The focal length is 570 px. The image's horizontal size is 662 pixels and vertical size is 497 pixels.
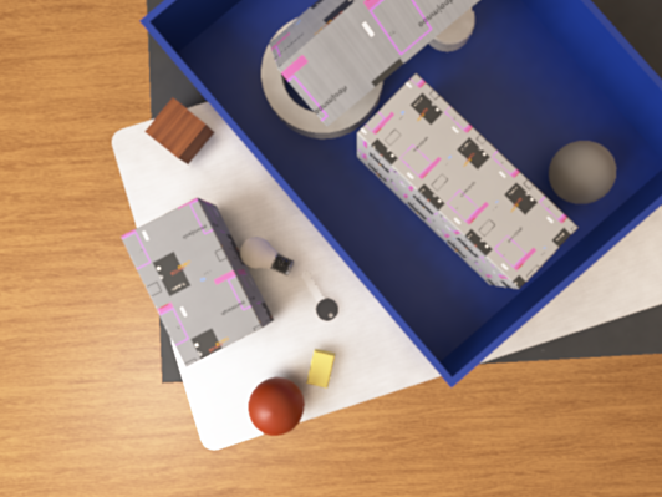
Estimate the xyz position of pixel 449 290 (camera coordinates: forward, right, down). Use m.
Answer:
(0.534, 0.113, 0.040)

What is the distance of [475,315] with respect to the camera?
532 millimetres

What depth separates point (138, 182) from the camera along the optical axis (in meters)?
0.55

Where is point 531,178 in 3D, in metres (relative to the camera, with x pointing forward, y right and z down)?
(0.533, 0.192, -0.067)

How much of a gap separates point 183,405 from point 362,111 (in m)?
1.09

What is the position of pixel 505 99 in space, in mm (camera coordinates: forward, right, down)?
(536, 169, -144)

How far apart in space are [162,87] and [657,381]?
133.5cm

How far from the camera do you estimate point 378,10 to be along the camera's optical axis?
16.28 inches

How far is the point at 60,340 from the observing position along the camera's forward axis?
1429 mm

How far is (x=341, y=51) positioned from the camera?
1.392 ft

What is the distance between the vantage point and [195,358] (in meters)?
0.48

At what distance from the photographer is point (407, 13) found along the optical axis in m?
0.42

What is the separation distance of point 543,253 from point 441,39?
226 millimetres

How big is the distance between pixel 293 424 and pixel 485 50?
39.1 centimetres

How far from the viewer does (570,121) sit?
533mm

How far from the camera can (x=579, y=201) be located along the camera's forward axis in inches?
19.50
